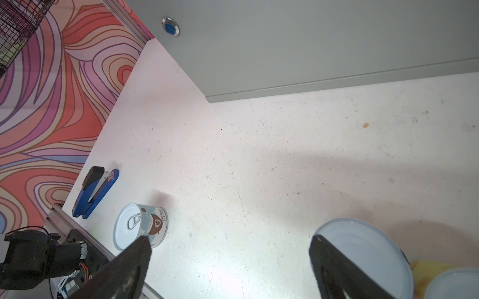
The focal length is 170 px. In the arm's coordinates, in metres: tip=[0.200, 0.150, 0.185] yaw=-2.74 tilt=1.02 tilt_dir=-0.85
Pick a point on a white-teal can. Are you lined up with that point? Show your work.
White-teal can: pixel (140, 219)
Where the gripper would land if lowered vertically: (284, 241)
Gap right in the image ≈ -0.230 m
Gap up in the image ≈ 0.032 m
Image right, in the arm's axes = (cos(yaw), sin(yaw)) = (cos(-2.74), sin(-2.74)) = (-0.920, -0.391)
Image up, in the arm's axes = (-sin(yaw), cos(yaw)) = (0.391, -0.920)
Move = gap right × image right + gap up × image up = -0.230 × (-0.920, -0.391) + 0.032 × (0.391, -0.920) = (0.224, 0.060) m
New position = tip + move = (0.200, 0.150) + (0.224, 0.060) = (0.424, 0.210) m
Length of the move = √(0.224² + 0.060²) = 0.232 m
Lined up (within 0.02 m)? 0.232 ≥ 0.02, so no
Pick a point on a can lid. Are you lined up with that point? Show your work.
Can lid: pixel (125, 236)
Where the gripper would land if lowered vertically: (284, 241)
Gap right in the image ≈ -0.261 m
Gap up in the image ≈ 0.009 m
Image right, in the arm's axes = (cos(yaw), sin(yaw)) = (cos(-2.74), sin(-2.74)) = (-0.920, -0.391)
Image up, in the arm's axes = (-sin(yaw), cos(yaw)) = (0.391, -0.920)
Move = gap right × image right + gap up × image up = -0.261 × (-0.920, -0.391) + 0.009 × (0.391, -0.920) = (0.244, 0.094) m
New position = tip + move = (0.200, 0.150) + (0.244, 0.094) = (0.444, 0.244) m
Length of the move = √(0.244² + 0.094²) = 0.261 m
Lined up (within 0.02 m)? 0.261 ≥ 0.02, so no
